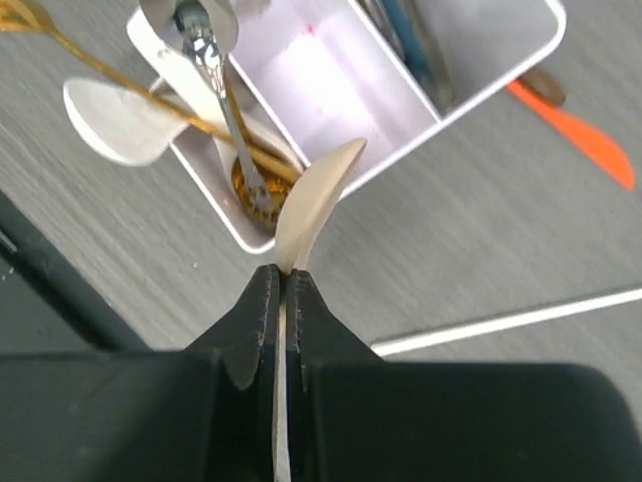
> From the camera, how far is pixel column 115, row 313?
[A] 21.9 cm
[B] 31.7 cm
[B]
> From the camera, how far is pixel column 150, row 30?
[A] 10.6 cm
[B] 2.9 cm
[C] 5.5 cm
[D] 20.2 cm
[D]
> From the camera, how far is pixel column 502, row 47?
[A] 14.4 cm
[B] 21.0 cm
[B]
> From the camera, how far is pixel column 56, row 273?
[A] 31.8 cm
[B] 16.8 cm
[A]
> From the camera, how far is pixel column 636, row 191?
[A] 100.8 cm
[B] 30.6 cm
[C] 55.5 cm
[B]
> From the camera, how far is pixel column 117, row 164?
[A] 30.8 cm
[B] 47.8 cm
[A]
